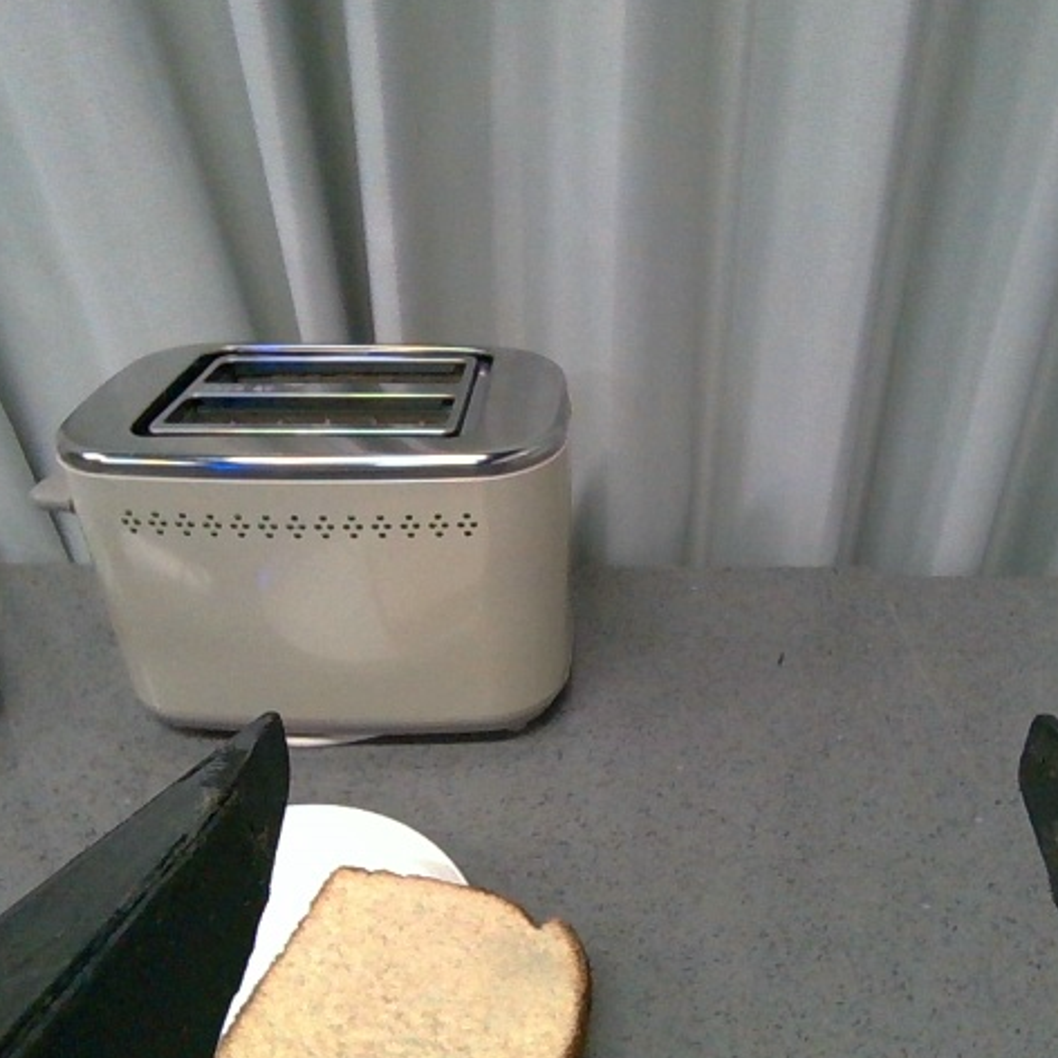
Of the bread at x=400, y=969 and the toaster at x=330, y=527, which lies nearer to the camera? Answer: The bread, it seems.
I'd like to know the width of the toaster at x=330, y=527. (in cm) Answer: Looks like 23.7 cm.
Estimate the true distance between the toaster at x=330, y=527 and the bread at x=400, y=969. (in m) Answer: I get 0.195 m.
